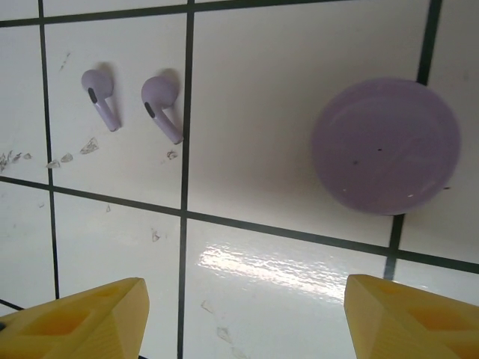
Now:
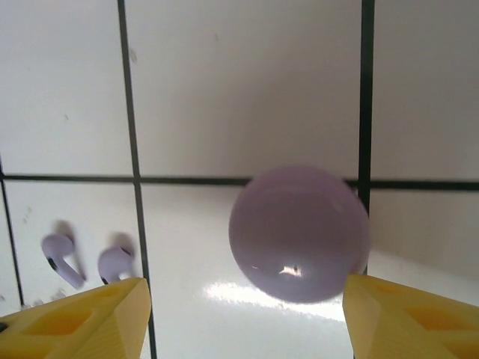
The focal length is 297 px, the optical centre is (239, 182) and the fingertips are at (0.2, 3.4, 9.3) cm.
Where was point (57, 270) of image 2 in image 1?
[96, 103]
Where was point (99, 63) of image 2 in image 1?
out of view
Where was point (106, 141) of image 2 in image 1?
out of view
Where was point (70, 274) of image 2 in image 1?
[107, 114]
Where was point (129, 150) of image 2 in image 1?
out of view
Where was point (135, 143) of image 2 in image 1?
out of view
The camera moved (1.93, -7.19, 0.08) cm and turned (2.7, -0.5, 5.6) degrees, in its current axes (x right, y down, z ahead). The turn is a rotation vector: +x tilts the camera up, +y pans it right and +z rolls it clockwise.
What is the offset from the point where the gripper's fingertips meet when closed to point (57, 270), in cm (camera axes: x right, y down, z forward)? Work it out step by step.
In image 1: (96, 103)
Lens distortion: small
With the camera's turn undone = (96, 103) rotated by (-2.7, 0.5, -5.6) degrees = (94, 132)
Parallax in y = 132 - 270 = -138 px
Pixels from centre = 132 - 182 = -50 px
Depth = (focal length × move down - pixels from centre × move ahead) / parallax = (297 × (-7.19) - (-50) × 0.08) / (-138) = (-2135.43 - (-4)) / (-138) = -2131.43 / (-138) = 15.4 cm
Right of the camera = (x - centre x) × depth / focal length = (57 - 239) × 15.4 / 297 = -9.4 cm
Down from the camera = (y - centre y) × depth / focal length = (270 - 182) × 15.4 / 297 = 4.6 cm
Offset = (right, down, depth) - fingertips = (-9.4, 4.6, 15.4) - (0.2, 3.4, 9.3) = (-9.6, 1.2, 6.1) cm
If I closed now, would that point be between the fingertips? no
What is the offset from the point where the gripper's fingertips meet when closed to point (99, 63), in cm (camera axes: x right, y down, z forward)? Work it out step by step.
In image 1: out of view, so can't triangulate
Depth by eye ≈ 13.7 cm
Right of the camera = (x - centre x) × depth / focal length = (99 - 239) × 13.7 / 297 = -6.5 cm
Down from the camera = (y - centre y) × depth / focal length = (63 - 182) × 13.7 / 297 = -5.5 cm
Offset = (right, down, depth) - fingertips = (-6.5, -5.5, 13.7) - (0.2, 3.4, 9.3) = (-6.7, -8.9, 4.4) cm
If I closed now, would that point be between the fingertips? no
